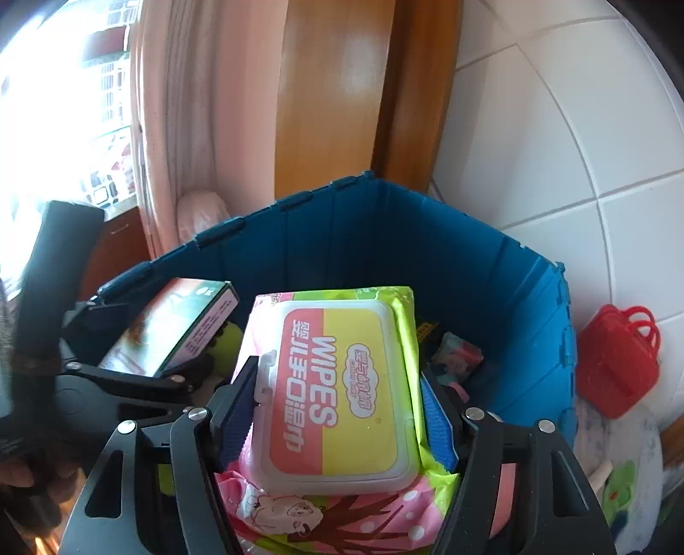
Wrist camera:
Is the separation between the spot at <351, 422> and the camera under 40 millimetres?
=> No
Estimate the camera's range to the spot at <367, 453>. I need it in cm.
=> ~8.4 centimetres
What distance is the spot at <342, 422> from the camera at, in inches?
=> ~3.6 inches
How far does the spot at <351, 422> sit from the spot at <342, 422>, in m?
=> ~0.003 metres
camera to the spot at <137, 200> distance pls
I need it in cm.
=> ~81.2 centimetres
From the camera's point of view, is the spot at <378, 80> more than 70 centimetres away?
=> No
